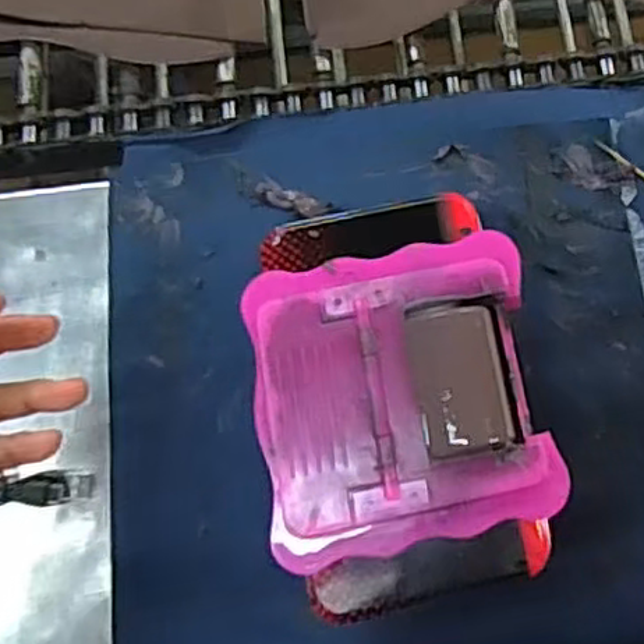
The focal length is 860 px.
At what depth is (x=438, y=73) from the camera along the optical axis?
50.2 cm

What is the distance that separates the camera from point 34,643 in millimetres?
472

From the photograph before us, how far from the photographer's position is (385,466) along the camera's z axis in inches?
12.84

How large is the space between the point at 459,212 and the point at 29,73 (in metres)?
0.298

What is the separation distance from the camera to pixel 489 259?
33.2cm

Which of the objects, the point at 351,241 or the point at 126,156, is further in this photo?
the point at 126,156

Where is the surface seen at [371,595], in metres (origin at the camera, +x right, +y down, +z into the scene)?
(0.022, 0.101, 0.355)

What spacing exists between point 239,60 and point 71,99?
0.098 metres

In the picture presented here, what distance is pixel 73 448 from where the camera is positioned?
0.480 metres

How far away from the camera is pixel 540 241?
1.480 feet

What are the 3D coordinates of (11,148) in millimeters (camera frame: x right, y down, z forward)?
(-176, -104, 532)

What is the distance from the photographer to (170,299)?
47.8 centimetres

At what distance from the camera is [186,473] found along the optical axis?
1.527 ft

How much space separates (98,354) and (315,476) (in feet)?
0.646

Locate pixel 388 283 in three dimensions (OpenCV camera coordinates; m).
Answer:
(0.026, -0.016, 0.334)

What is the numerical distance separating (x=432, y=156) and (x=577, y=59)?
0.382 feet

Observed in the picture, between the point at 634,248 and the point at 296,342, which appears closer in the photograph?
the point at 296,342

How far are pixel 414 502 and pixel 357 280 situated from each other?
8.3cm

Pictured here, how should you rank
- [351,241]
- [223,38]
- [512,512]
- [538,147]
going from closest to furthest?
[512,512] → [351,241] → [538,147] → [223,38]

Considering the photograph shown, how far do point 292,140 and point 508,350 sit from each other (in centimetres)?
20.5

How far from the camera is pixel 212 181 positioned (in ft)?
1.579

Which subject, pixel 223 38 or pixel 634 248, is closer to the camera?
pixel 634 248

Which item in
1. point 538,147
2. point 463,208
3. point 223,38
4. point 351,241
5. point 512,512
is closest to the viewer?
point 512,512
